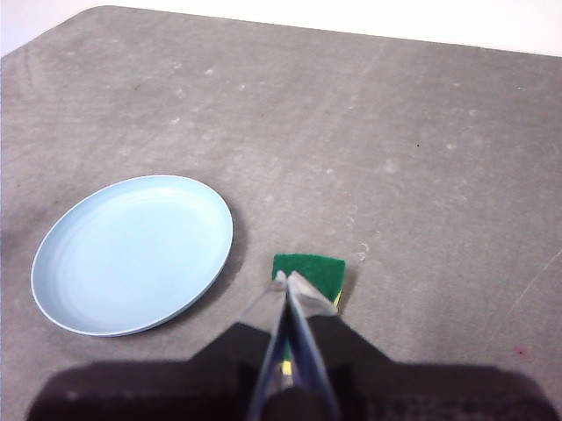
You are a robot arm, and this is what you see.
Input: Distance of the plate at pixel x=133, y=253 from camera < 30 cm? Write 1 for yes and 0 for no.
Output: 0
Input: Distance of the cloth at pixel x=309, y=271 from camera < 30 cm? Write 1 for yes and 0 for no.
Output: 0
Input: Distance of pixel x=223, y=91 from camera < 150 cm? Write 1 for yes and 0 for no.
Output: 1
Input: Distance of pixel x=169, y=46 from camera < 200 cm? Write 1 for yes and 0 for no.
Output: 1
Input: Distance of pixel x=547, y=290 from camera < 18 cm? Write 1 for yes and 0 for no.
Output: 0
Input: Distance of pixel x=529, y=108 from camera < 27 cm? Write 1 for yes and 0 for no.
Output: 0
